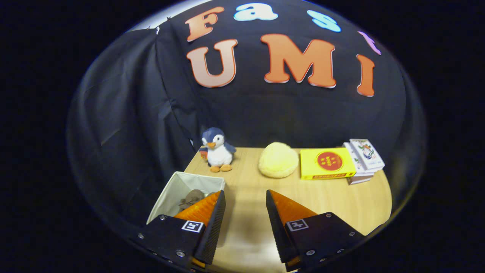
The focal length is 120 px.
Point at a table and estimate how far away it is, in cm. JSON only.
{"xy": [333, 197], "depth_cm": 34.8}
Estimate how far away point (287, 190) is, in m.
0.430
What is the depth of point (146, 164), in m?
0.616
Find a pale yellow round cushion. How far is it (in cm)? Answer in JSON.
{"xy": [278, 159], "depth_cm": 45.2}
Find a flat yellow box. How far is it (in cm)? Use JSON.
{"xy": [327, 163], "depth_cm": 45.1}
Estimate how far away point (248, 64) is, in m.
0.496
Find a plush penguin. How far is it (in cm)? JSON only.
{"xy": [217, 149], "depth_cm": 53.2}
